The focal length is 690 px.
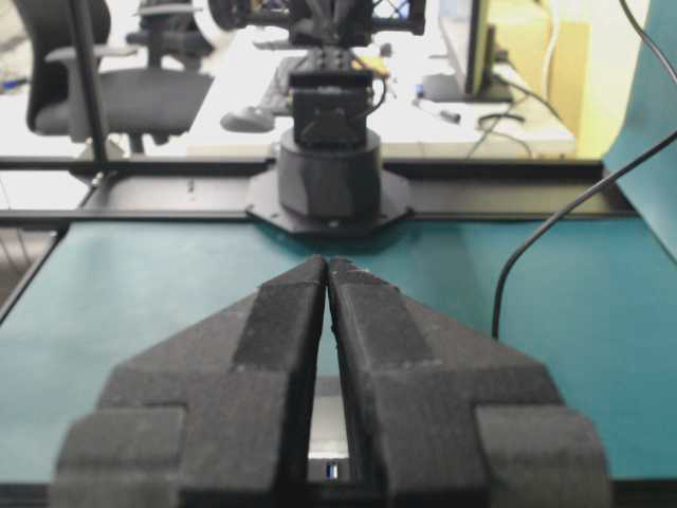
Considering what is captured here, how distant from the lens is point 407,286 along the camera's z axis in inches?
26.93

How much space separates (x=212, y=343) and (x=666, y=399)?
559mm

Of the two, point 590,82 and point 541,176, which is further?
point 590,82

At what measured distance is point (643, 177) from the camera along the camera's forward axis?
0.802 m

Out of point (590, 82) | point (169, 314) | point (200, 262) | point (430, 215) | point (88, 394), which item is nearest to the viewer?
point (88, 394)

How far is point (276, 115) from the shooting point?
114.0cm

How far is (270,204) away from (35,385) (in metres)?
0.326

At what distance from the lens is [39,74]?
6.361ft

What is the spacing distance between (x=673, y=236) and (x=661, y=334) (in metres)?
0.153

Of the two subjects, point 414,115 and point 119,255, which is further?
point 414,115

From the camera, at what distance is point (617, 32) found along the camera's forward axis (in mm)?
1890

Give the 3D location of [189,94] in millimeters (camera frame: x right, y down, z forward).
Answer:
(-430, -500, 2046)

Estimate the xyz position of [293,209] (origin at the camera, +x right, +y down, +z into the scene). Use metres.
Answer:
(-0.044, -0.058, 0.748)

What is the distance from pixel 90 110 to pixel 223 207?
0.229m

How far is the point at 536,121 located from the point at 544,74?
1040mm

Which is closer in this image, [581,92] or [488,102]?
[488,102]

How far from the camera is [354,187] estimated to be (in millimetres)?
714

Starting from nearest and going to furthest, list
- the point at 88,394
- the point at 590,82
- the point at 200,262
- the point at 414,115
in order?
the point at 88,394
the point at 200,262
the point at 414,115
the point at 590,82

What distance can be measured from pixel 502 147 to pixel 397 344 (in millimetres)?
1013

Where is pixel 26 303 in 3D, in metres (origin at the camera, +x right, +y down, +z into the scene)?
(-0.289, 0.038, 0.646)

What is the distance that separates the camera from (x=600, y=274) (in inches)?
28.83

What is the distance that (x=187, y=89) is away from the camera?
2.078m

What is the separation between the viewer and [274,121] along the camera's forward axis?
3.652 ft
